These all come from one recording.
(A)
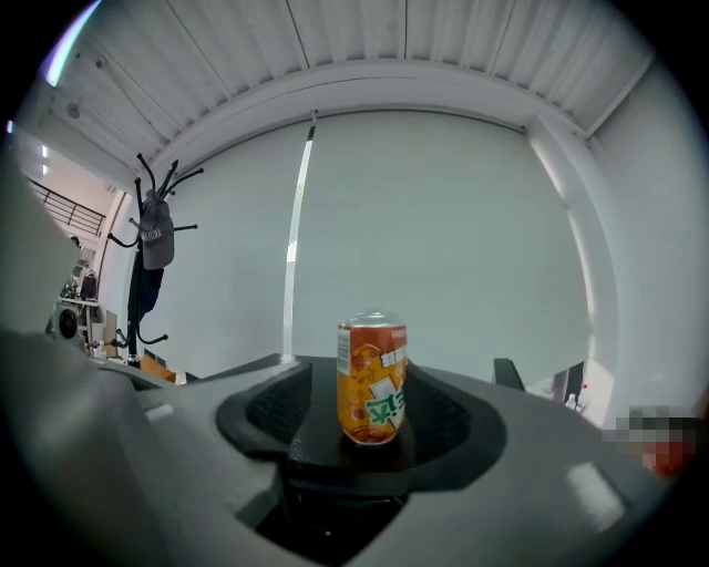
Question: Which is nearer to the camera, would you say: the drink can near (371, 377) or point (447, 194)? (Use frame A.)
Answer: Looking at the drink can near (371, 377) and point (447, 194), what sits nearer the lens is the drink can near (371, 377).

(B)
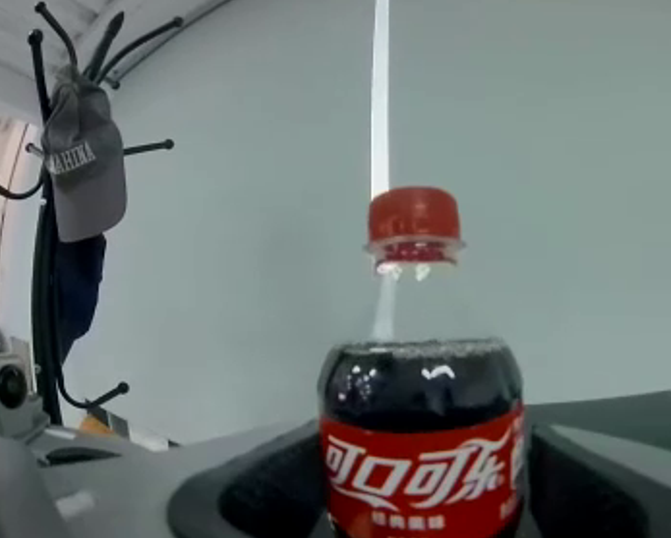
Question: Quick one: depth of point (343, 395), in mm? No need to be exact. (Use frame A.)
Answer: The distance from the camera to point (343, 395) is 133 millimetres.

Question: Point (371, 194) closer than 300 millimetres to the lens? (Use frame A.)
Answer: no

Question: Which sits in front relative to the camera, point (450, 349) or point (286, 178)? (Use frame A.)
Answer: Of point (286, 178) and point (450, 349), the one nearer the lens is point (450, 349).

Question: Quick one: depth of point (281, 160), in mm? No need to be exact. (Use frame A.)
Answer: Point (281, 160) has a depth from the camera of 873 millimetres.

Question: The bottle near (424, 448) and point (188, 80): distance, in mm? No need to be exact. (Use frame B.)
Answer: The distance separating the bottle near (424, 448) and point (188, 80) is roughly 1450 millimetres.

